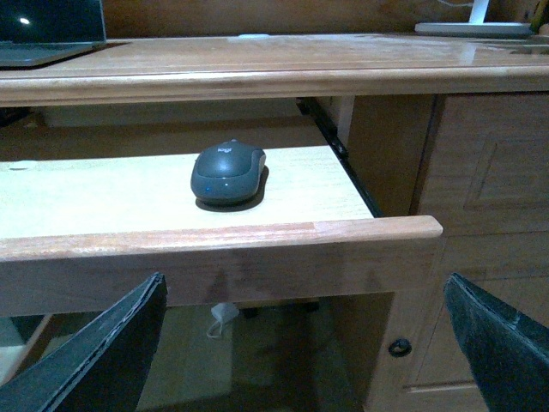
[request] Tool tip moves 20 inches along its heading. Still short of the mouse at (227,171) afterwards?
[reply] no
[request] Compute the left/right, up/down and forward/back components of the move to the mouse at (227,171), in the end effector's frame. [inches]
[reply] left by 1.8 inches, down by 1.4 inches, forward by 6.6 inches
